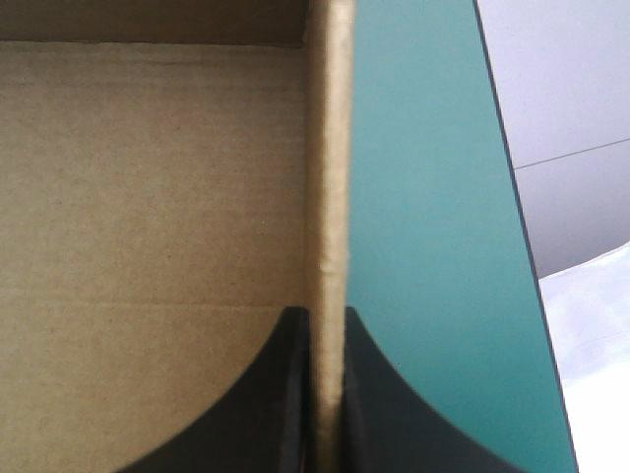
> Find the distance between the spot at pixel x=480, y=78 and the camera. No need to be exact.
9 inches
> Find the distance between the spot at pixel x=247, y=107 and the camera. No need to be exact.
7 inches
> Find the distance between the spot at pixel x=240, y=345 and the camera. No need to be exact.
7 inches
